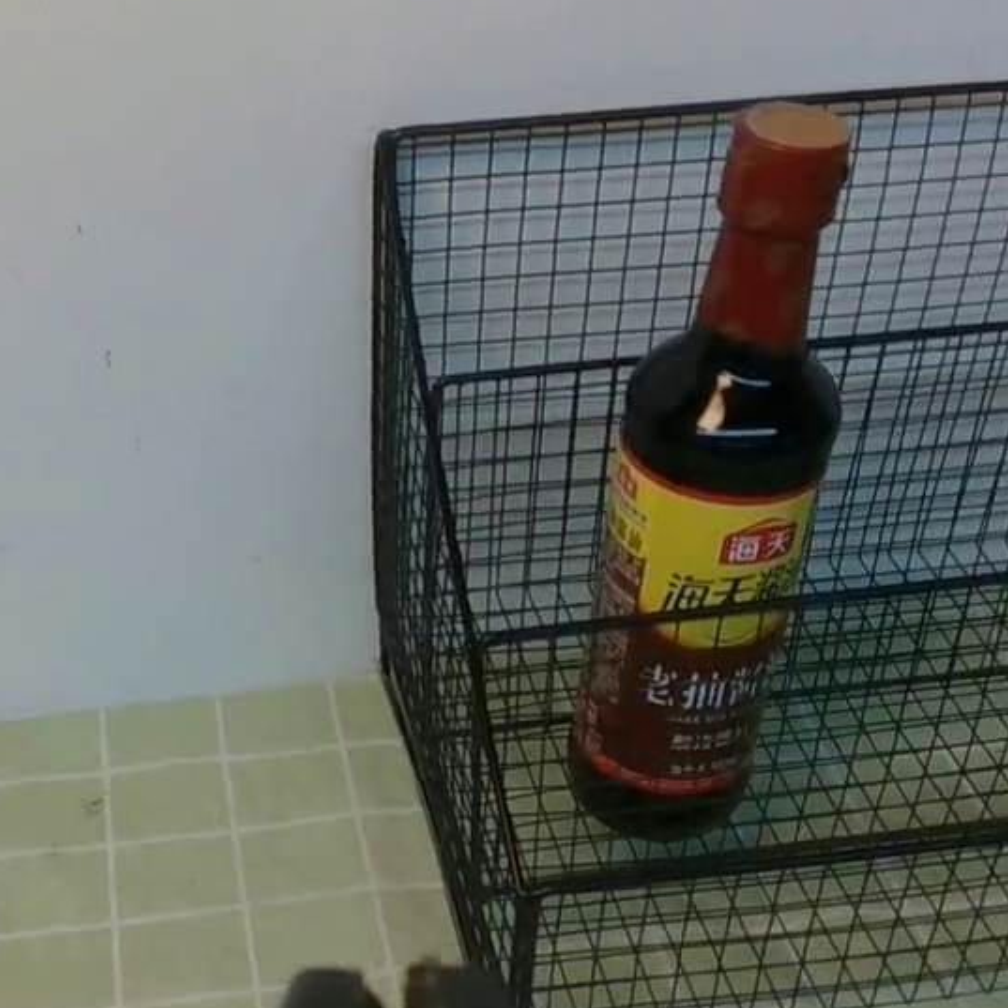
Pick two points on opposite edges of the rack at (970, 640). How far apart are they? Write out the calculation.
True span ≈ 32.0 cm
Opposite edges: (935, 88), (993, 985)
Apparent span = √((993 - 935)² + (985 - 88)²) = 899 px
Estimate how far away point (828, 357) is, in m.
0.68
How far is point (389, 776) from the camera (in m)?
0.67
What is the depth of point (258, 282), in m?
0.60
